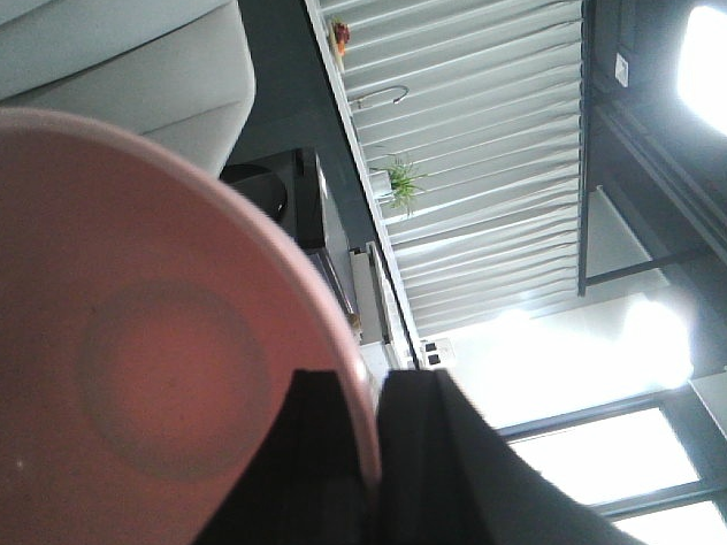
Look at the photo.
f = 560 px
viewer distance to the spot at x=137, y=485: 16.1 cm
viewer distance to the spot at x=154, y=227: 13.6 cm
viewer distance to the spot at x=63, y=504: 15.6 cm
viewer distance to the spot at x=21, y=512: 15.3 cm
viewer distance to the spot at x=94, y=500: 15.8 cm
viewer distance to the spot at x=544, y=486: 7.5 cm
